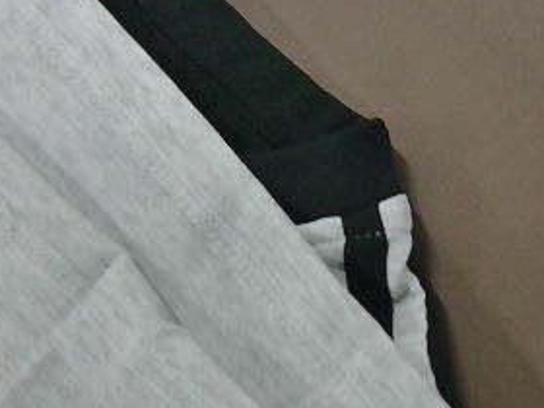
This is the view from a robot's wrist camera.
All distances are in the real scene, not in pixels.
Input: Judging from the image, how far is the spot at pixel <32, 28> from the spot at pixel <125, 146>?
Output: Looks like 4.7 cm.
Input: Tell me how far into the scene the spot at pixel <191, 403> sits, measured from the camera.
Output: Close to 24.2 cm.
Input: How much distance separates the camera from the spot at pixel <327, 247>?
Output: Estimated at 23.4 cm.
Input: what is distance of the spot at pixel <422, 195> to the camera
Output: I'd estimate 22.7 cm.
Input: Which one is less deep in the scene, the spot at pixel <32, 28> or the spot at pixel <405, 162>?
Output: Pretty sure it's the spot at pixel <405, 162>.
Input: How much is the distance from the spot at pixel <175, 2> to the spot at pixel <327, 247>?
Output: It's about 8.1 cm.
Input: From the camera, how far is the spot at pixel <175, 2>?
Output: It's roughly 26.0 cm from the lens.
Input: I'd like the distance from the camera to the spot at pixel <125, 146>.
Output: Maybe 25.9 cm.
